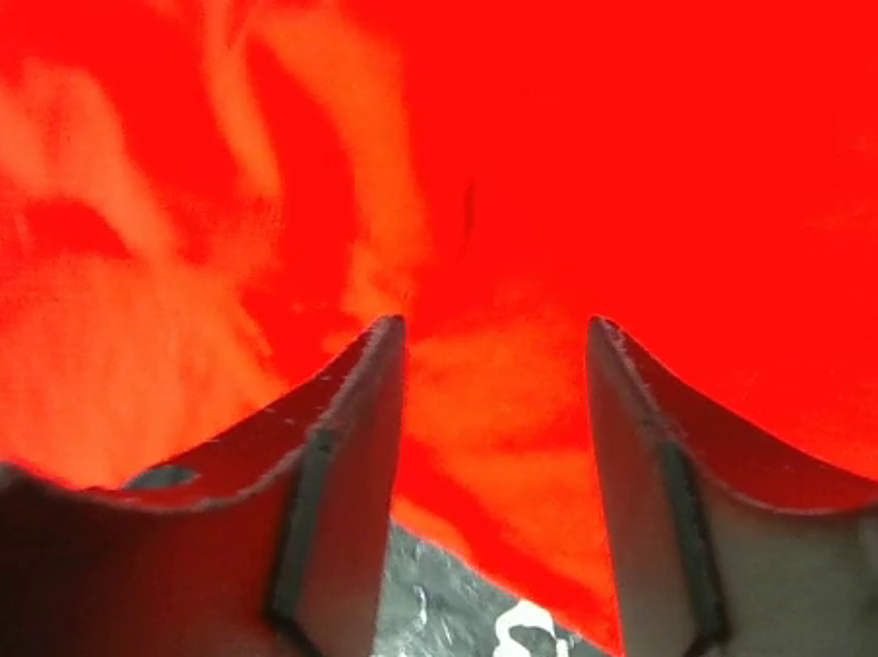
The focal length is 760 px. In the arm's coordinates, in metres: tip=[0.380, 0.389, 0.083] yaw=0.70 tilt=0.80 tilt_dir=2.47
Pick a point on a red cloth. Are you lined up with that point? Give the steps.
Red cloth: pixel (264, 55)
Where the gripper would land if lowered straight down: (543, 286)
Error right in the picture ≈ -0.080 m
Error up in the picture ≈ 0.066 m
Picture right, in the arm's axes = (cos(yaw), sin(yaw)) = (cos(0.70), sin(0.70)) = (0.765, 0.644)
Picture up, in the arm's axes = (-sin(yaw), cos(yaw)) = (-0.644, 0.765)
Move = error right · picture right + error up · picture up = -0.080 · (0.765, 0.644) + 0.066 · (-0.644, 0.765) = (-0.104, -0.001) m
Target = tip + move = (0.380, 0.389) + (-0.104, -0.001) = (0.276, 0.388) m
Length of the move = √((-0.104)² + (-0.001)²) = 0.104 m
Lined up (within 0.02 m)? 0.104 ≥ 0.02, so no
